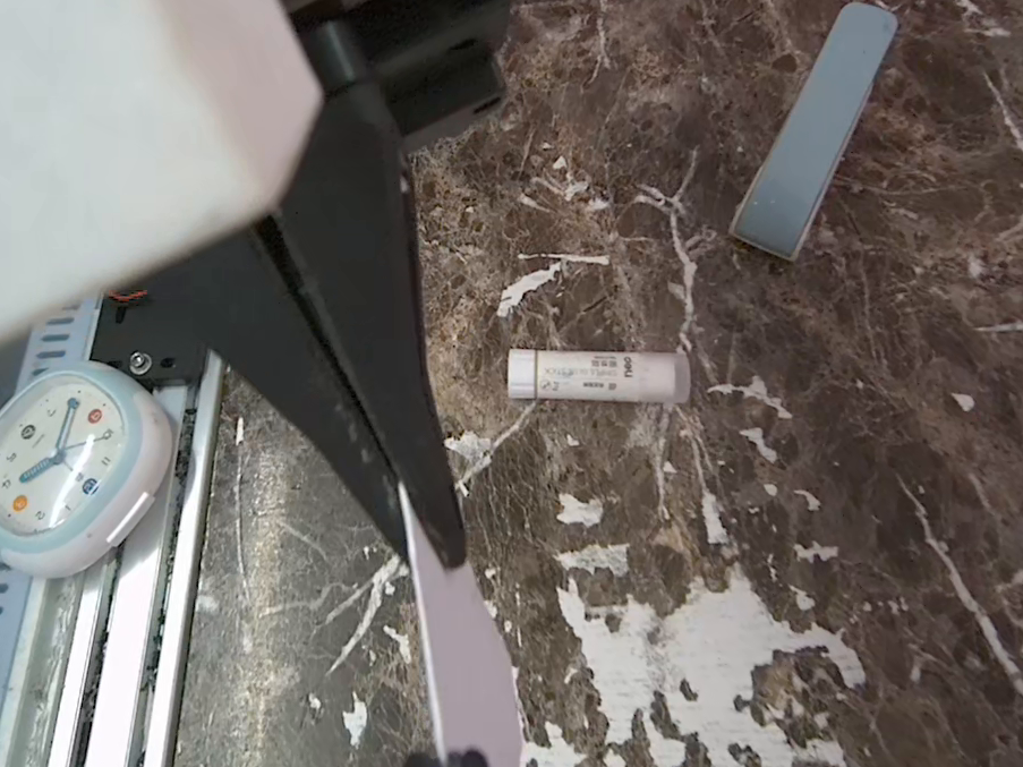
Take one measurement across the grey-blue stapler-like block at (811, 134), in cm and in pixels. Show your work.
Physical size ≈ 15.4 cm
Edge pixels: (760, 248), (870, 5)
Size in pixels = √((870 - 760)² + (248 - 5)²) = 267 px
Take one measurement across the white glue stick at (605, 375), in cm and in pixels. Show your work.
Physical size ≈ 9.7 cm
Edge pixels: (506, 374), (689, 377)
Size in pixels = √((689 - 506)² + (377 - 374)²) = 183 px
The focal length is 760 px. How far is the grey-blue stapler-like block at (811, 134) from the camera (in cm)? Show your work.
Depth = focal length × physical size / size in pixels = 760 × 15.4 / 267 = 43.8 cm
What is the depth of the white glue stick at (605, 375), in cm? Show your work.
Depth = focal length × physical size / size in pixels = 760 × 9.7 / 183 = 40.3 cm
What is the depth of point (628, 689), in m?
0.360
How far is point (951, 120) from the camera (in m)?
0.489
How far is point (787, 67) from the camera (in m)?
0.524
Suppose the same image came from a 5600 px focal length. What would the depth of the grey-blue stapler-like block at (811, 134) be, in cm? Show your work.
Depth = focal length × physical size / size in pixels = 5600 × 15.4 / 267 = 323.0 cm
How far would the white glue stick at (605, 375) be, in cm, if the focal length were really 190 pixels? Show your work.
Depth = focal length × physical size / size in pixels = 190 × 9.7 / 183 = 10.1 cm
